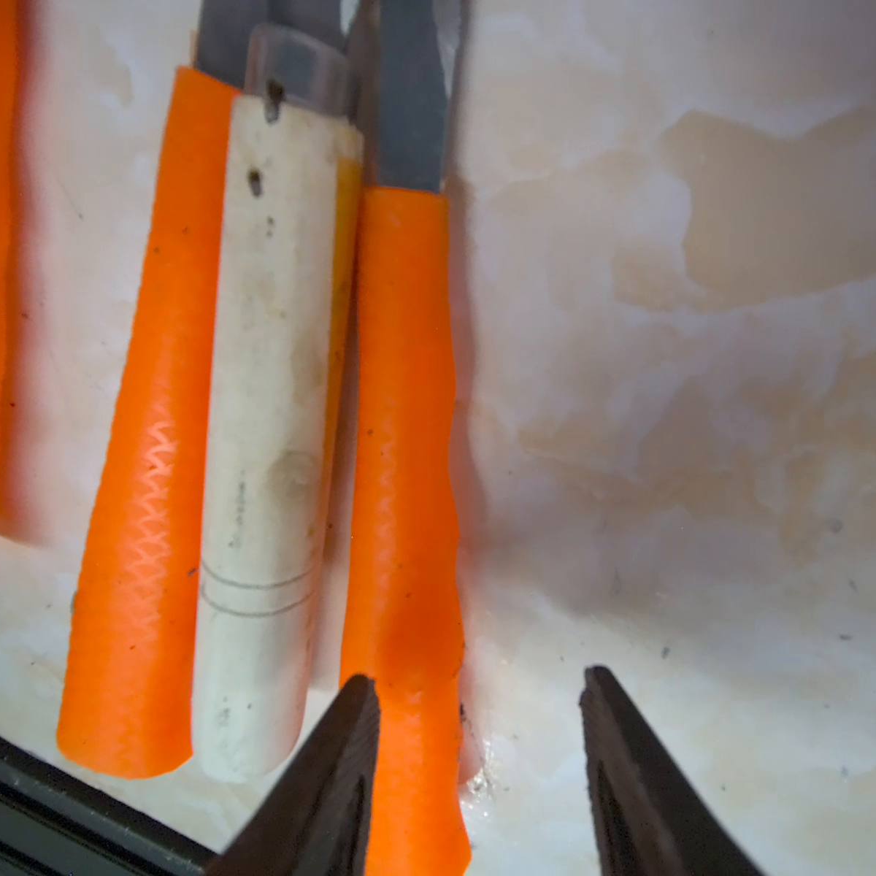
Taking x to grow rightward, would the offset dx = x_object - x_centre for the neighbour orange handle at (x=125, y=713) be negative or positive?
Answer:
negative
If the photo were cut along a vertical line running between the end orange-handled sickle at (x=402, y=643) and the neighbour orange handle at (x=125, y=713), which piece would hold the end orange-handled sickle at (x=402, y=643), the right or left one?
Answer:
right
